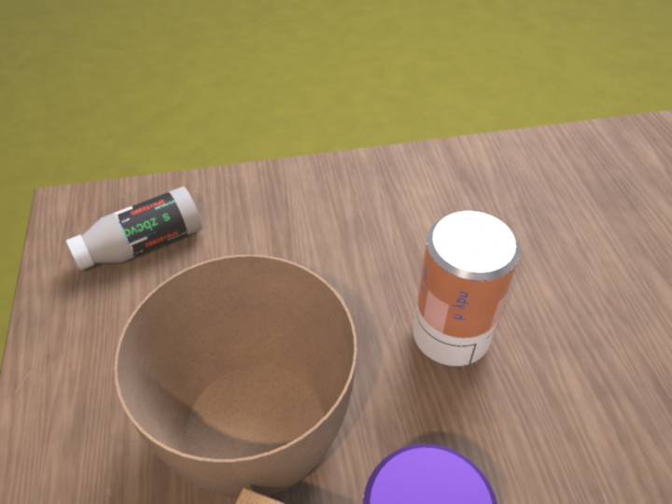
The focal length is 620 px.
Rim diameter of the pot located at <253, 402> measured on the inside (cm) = 14.8
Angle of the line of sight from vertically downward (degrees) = 41
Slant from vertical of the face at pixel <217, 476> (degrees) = 3
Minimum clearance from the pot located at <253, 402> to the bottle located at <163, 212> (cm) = 13.6
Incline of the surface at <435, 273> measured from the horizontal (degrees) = 90
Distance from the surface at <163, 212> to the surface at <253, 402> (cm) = 20.0
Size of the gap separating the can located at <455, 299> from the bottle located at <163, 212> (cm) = 22.0
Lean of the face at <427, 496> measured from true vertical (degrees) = 90
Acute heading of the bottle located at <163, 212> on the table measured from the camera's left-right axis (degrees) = 31
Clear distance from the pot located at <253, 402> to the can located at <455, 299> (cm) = 7.3
